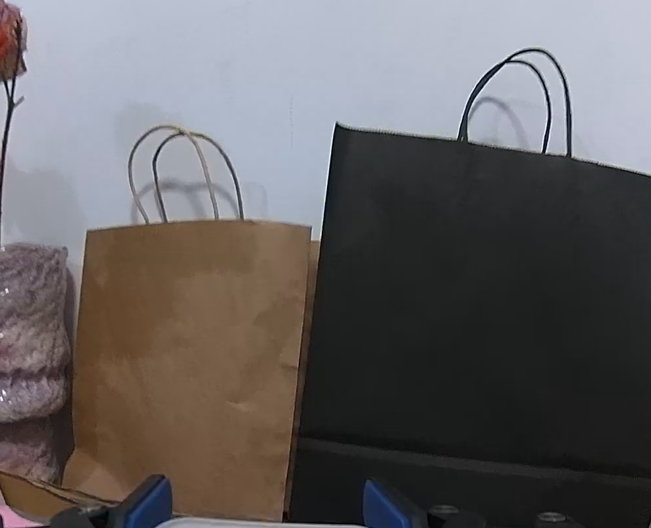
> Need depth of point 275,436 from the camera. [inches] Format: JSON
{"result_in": 12.7}
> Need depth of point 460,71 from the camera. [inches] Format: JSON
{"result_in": 16.0}
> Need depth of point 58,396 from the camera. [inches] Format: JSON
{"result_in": 14.2}
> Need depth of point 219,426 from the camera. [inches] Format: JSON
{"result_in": 12.8}
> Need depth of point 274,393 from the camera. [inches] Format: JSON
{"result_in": 13.0}
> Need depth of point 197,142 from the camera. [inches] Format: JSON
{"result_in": 16.8}
